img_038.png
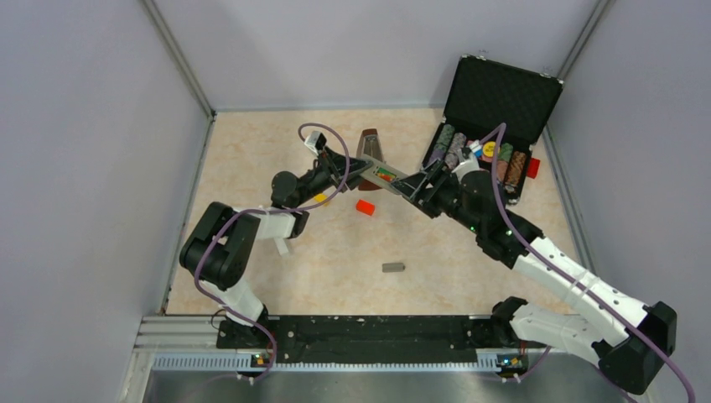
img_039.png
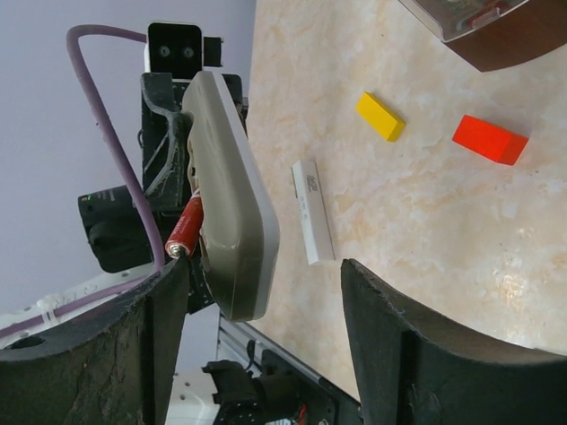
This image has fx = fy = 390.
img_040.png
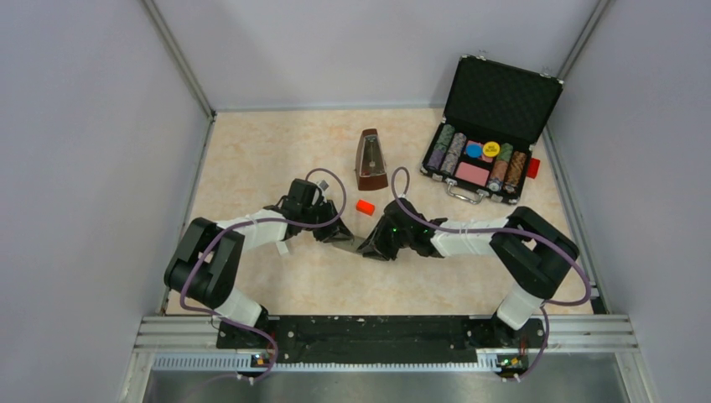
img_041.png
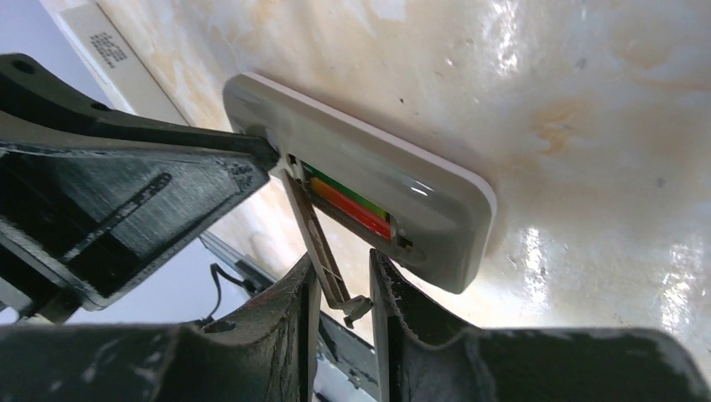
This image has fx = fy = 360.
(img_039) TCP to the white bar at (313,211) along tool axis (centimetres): 27.1
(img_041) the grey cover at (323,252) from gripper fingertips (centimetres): 1.4
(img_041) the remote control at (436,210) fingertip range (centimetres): 5.6
